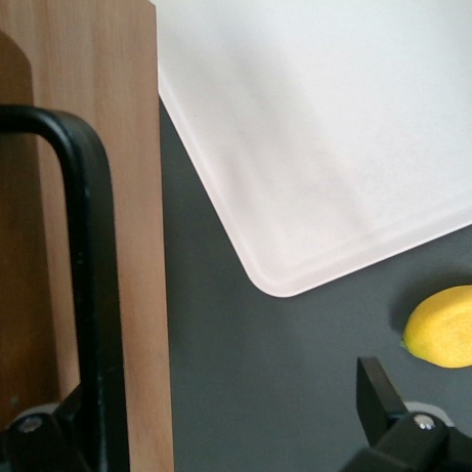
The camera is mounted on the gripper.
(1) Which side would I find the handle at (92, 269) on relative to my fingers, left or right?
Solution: left
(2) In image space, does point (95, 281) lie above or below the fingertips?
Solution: above
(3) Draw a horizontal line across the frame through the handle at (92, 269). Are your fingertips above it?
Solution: no
